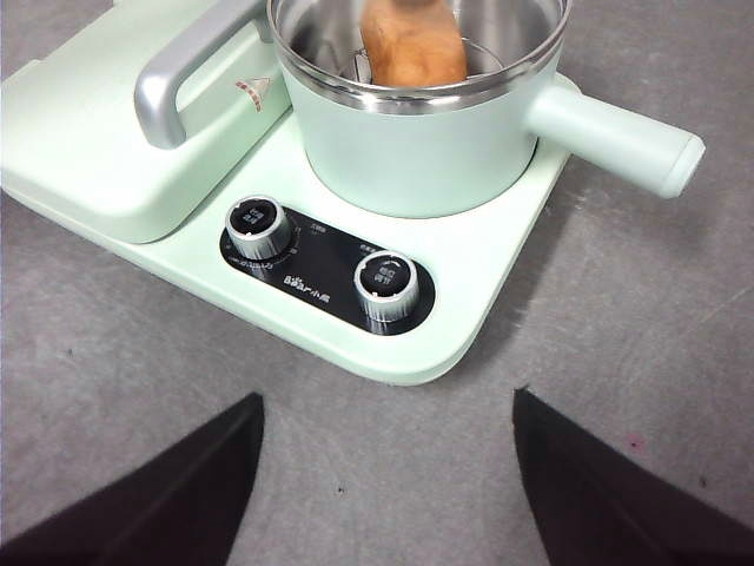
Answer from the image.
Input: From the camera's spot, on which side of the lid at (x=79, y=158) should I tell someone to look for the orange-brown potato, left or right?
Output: right
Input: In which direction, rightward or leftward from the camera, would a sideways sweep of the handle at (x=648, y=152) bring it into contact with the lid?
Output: leftward
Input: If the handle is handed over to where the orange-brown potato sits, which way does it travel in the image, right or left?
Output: left
